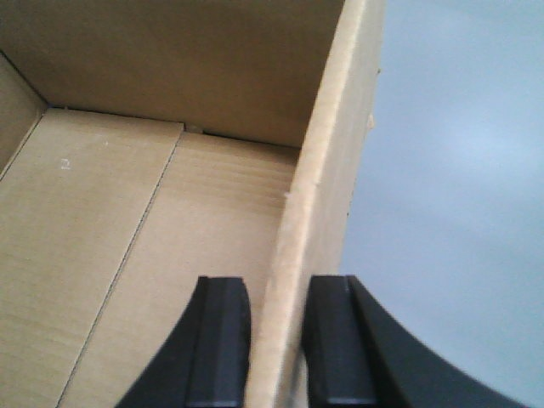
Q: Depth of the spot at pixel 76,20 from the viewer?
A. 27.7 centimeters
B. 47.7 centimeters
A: A
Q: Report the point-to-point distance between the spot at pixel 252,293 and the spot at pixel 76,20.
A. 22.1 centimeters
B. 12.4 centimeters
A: A
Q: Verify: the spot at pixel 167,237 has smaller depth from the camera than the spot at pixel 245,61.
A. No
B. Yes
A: A
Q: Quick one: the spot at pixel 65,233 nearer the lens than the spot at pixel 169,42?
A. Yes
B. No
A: B
